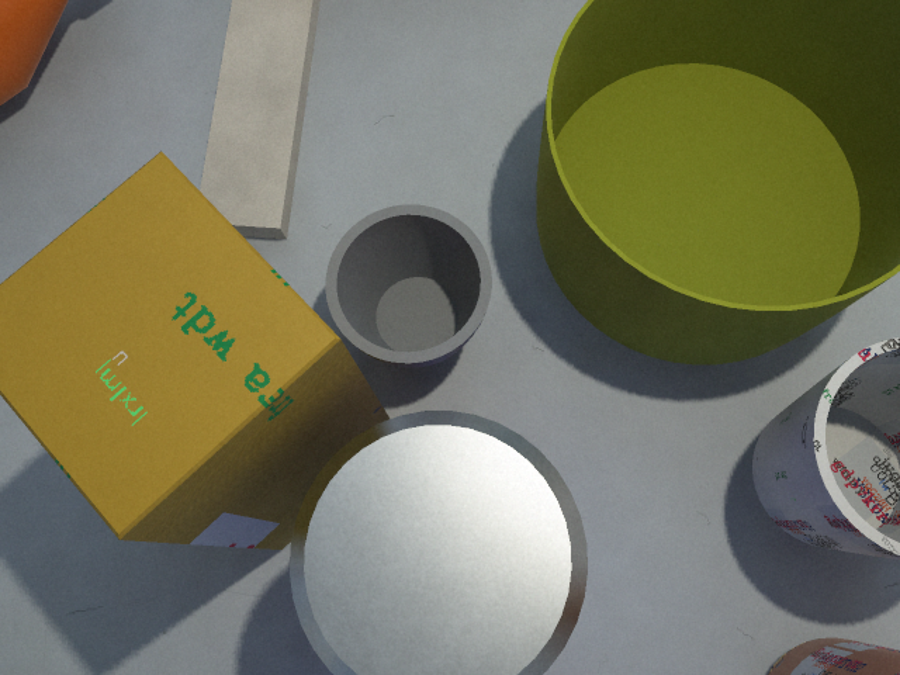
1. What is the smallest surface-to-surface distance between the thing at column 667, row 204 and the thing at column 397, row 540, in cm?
6 centimetres
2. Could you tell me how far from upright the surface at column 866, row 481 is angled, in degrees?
90 degrees
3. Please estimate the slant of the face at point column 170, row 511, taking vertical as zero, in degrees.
0 degrees
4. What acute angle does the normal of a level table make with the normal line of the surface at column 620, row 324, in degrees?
88 degrees
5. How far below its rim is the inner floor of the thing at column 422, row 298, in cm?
4 centimetres
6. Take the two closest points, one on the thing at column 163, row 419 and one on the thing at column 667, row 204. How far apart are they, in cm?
8 centimetres
